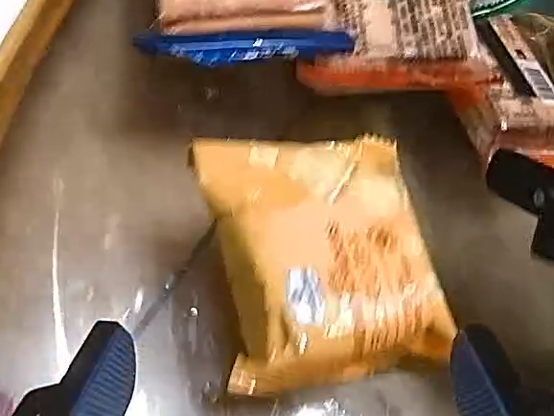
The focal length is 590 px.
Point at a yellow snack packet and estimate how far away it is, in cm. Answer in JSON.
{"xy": [328, 265], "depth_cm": 14.0}
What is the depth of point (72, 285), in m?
0.171
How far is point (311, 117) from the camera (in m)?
0.253
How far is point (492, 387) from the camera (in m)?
0.086
